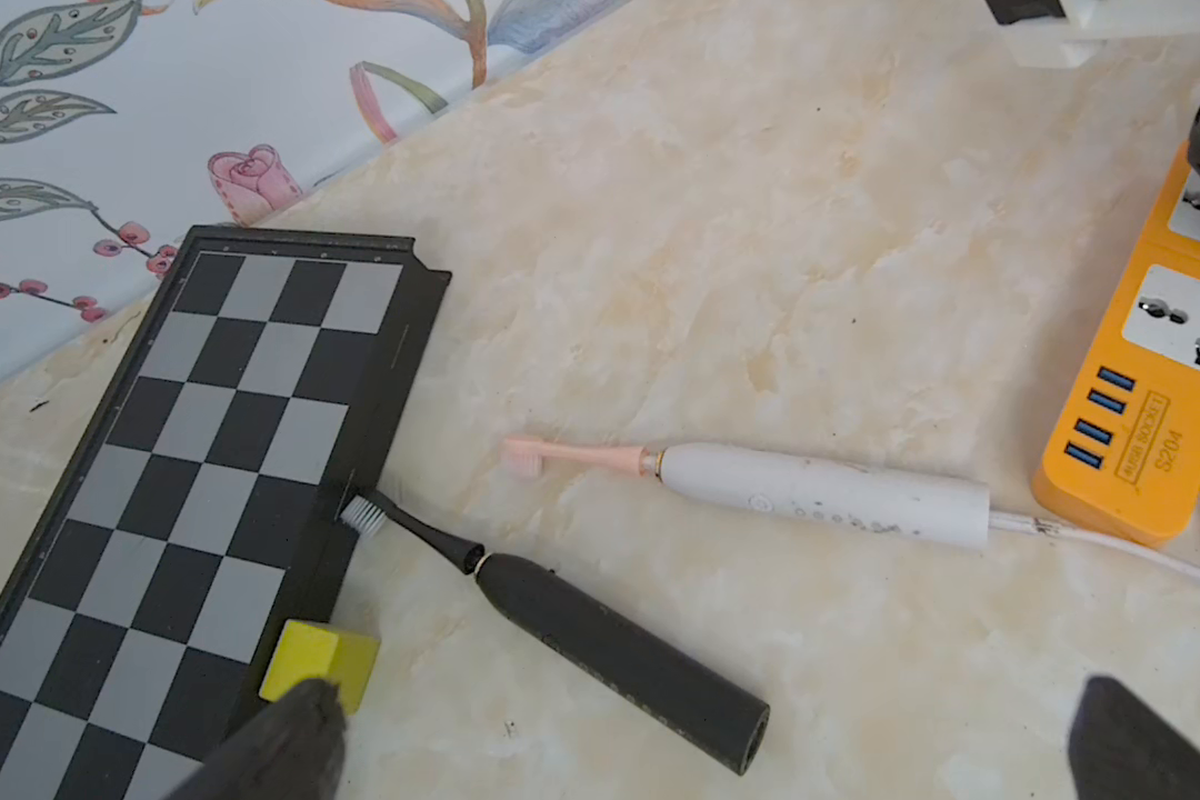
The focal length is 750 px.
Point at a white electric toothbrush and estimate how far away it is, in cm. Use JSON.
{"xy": [879, 500], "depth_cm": 29.0}
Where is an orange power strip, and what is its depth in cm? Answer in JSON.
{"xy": [1138, 431], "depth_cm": 26.9}
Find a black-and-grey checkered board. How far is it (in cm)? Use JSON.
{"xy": [116, 681], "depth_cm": 32.3}
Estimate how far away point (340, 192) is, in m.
0.472
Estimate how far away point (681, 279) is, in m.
0.382
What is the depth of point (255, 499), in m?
0.345
